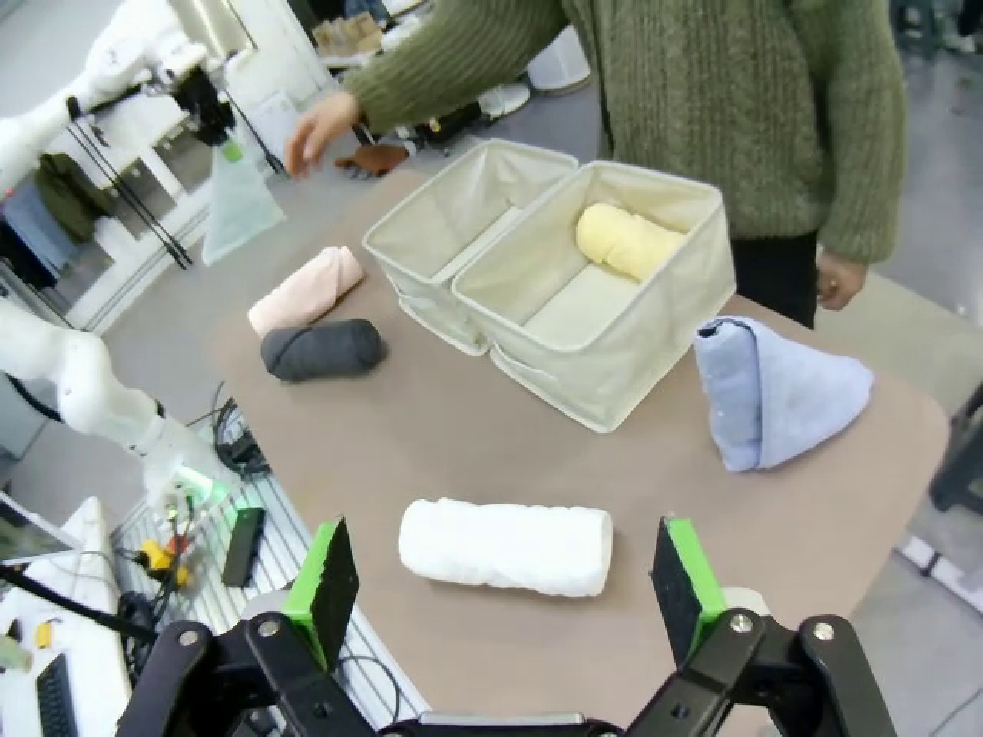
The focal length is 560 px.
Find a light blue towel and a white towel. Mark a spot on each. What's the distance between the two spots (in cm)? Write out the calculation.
Light blue towel: at (767, 392), depth ≈ 43.7 cm
White towel: at (509, 545), depth ≈ 49.4 cm
Gap across the image ≈ 26.1 cm
Depth gap = 49.4 − 43.7 = 5.7 cm
Total distance = √(gap across the image² + depth gap²) = √(26.1² + 5.7²) = 26.7 cm
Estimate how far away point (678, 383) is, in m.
0.62
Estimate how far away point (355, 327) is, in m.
0.79
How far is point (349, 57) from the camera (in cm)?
283.5
